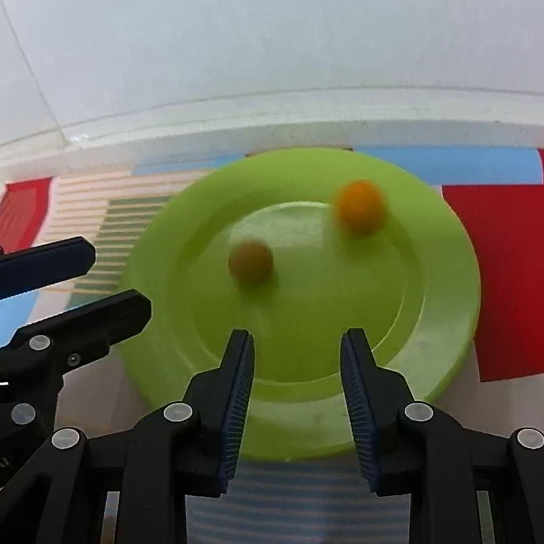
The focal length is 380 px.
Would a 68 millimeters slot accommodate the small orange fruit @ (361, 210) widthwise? Yes
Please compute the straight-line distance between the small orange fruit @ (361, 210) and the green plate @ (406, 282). About 54 millimeters
